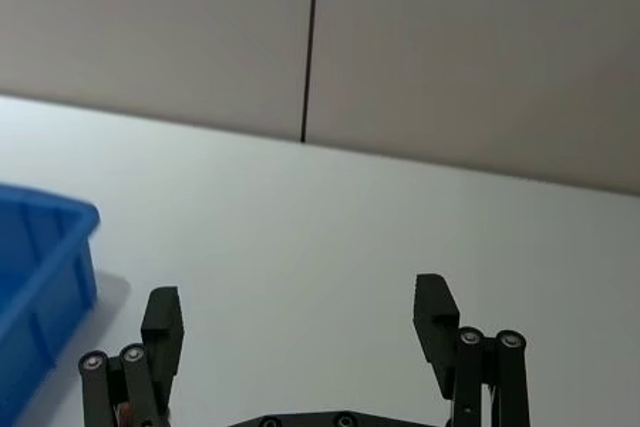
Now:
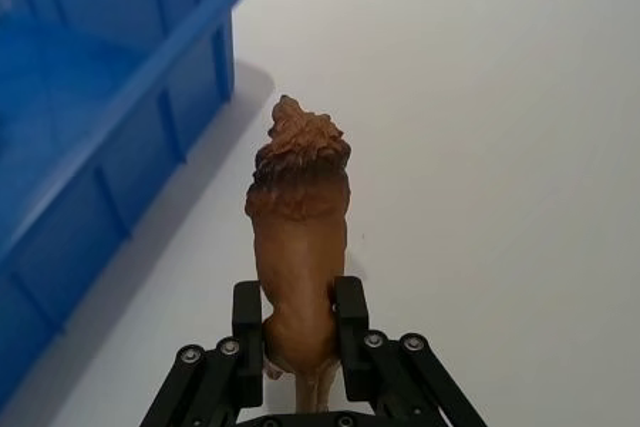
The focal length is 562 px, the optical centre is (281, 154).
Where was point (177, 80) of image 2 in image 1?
[43, 303]
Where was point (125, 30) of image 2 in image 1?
[2, 258]
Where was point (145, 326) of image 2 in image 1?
out of view
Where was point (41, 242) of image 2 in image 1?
out of view
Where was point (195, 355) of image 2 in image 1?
on the gripper
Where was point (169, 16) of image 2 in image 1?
[39, 245]
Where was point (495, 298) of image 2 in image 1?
out of view
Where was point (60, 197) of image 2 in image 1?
out of view
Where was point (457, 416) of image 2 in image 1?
on the gripper
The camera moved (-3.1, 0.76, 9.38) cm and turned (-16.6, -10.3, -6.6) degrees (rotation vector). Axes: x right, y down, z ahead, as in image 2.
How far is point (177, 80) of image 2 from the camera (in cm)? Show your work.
Match in image 1: (43, 303)
Lens distortion: small
Without the rotation = (43, 303) rotated by (16.6, 10.3, 6.6) degrees = (155, 113)
Disparity in y = 113 - 80 = 33 px
Pixels from centre = 113 - 154 = -41 px
Depth = (focal length * move down - pixels from centre * move ahead) / disparity = (562 * 0.76 - (-41) * 9.38) / 33 = (427.12 - (-384.58)) / 33 = 811.7 / 33 = 24.6 cm
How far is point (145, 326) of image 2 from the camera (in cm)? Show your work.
Match in image 1: out of view, so can't triangulate
Estimated depth ~ 22.3 cm
